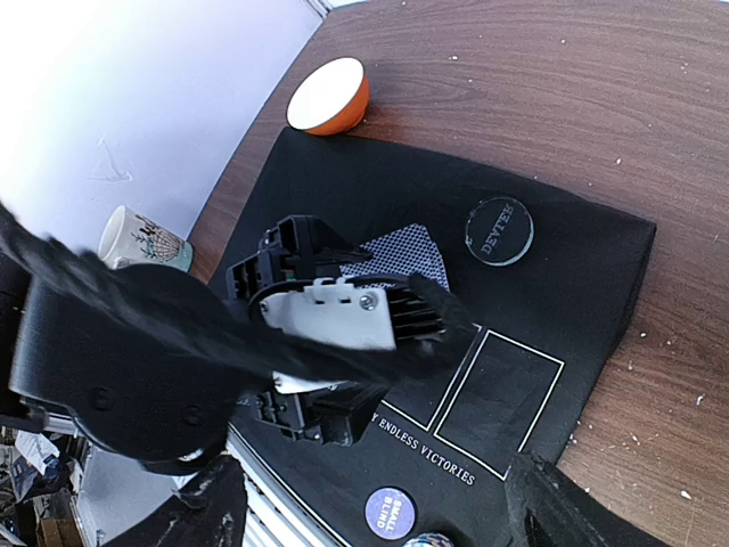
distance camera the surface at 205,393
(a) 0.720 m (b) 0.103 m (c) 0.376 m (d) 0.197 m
b
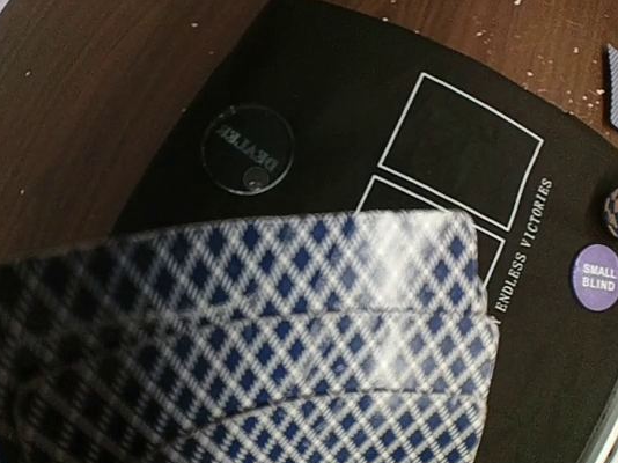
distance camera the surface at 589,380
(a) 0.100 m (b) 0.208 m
b
